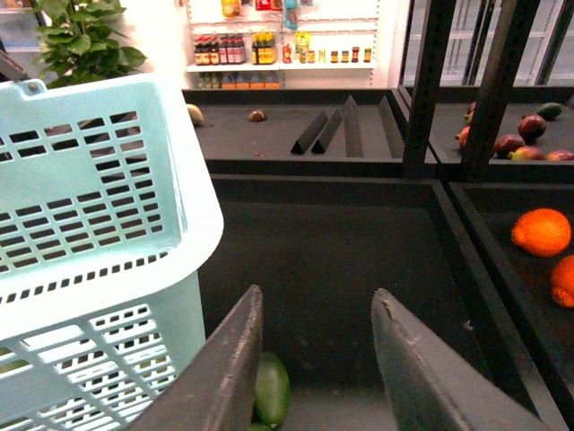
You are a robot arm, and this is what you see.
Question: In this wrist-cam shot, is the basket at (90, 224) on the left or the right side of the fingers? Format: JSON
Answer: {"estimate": "left"}

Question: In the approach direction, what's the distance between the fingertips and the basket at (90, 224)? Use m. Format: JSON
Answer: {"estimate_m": 0.267}

